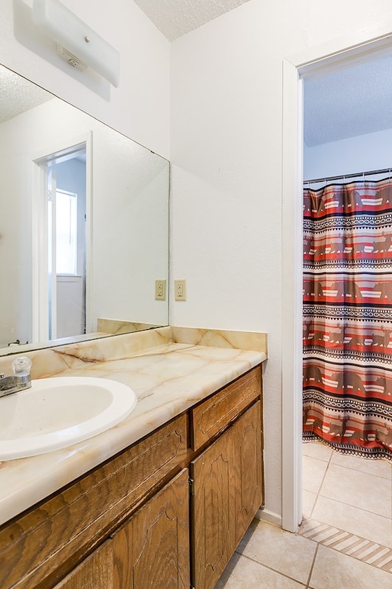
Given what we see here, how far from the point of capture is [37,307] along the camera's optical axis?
3.80 ft

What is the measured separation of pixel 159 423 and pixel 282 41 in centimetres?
161

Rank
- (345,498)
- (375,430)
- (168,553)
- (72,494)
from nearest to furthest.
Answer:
1. (72,494)
2. (168,553)
3. (345,498)
4. (375,430)

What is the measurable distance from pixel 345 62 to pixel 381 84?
3.41 feet

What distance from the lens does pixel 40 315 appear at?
46.0 inches

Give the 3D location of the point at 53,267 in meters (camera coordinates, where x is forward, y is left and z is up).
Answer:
(1.23, 0.55, 0.11)

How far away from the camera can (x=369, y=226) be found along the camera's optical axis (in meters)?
2.01

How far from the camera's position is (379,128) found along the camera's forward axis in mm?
2499

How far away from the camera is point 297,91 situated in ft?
4.32

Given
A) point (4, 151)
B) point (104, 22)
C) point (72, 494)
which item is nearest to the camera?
point (72, 494)

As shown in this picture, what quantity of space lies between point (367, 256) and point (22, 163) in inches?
77.5

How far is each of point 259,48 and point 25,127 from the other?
3.61ft

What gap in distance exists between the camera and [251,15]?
142 centimetres

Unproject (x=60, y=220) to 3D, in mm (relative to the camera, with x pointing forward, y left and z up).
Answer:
(1244, 529, 294)

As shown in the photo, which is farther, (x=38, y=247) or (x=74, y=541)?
(x=38, y=247)

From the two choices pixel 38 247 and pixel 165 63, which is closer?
pixel 38 247

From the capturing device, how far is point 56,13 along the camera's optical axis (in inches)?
40.5

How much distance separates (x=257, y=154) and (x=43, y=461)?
1.38 m

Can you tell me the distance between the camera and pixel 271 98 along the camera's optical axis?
4.51ft

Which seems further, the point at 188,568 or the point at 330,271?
the point at 330,271

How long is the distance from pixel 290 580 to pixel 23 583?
42.6 inches

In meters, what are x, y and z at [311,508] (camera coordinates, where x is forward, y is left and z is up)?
(1.56, -0.56, -1.03)

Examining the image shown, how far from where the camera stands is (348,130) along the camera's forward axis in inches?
100.0
